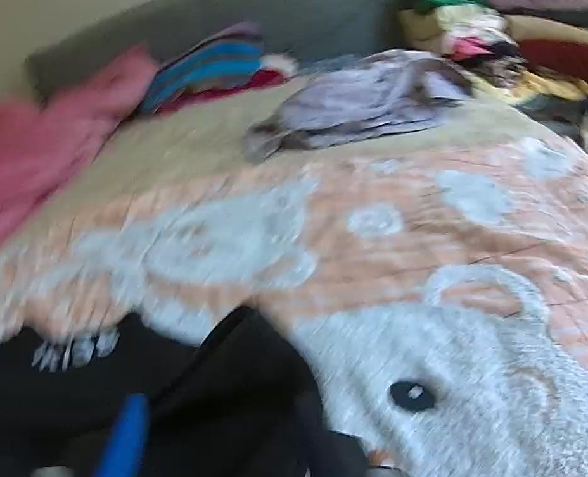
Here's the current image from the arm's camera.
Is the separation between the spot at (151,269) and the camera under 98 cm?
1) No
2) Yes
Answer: 2) Yes
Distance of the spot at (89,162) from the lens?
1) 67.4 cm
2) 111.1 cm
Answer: 2) 111.1 cm
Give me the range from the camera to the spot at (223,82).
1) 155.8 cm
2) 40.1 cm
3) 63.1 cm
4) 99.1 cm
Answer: 1) 155.8 cm
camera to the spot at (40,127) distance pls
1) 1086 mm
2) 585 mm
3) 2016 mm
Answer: 1) 1086 mm
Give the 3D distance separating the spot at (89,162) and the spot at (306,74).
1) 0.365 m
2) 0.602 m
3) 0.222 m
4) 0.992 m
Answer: 4) 0.992 m
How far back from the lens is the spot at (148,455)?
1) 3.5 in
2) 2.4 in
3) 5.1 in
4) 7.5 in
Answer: 4) 7.5 in
